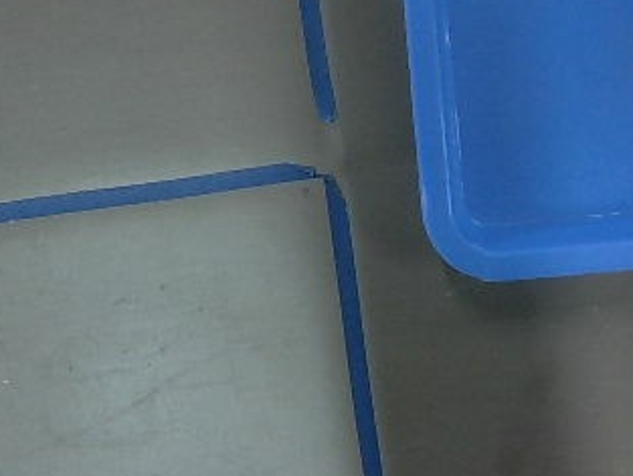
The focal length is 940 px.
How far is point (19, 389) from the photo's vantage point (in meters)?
0.499

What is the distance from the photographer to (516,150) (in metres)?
0.484

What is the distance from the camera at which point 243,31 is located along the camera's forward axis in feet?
1.561

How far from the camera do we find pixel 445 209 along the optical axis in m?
0.457

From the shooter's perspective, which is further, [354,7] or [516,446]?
[516,446]

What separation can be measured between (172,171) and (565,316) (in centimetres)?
21.9

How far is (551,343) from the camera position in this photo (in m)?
0.498

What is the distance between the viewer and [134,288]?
49.2 centimetres

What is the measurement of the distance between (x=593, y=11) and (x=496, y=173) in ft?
0.312

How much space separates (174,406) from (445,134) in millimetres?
201

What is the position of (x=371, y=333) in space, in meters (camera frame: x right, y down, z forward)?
(0.029, 0.050, 0.497)

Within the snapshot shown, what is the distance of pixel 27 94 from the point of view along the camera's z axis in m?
0.479

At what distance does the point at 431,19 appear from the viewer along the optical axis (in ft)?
1.448

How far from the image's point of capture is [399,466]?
0.506 m

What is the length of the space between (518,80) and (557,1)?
44 millimetres

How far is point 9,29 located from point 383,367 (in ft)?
0.863

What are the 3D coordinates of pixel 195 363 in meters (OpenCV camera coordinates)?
(-0.065, 0.066, 0.498)

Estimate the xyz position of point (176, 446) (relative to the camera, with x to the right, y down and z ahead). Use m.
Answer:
(-0.075, 0.111, 0.503)

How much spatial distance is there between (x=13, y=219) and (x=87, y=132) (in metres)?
0.061
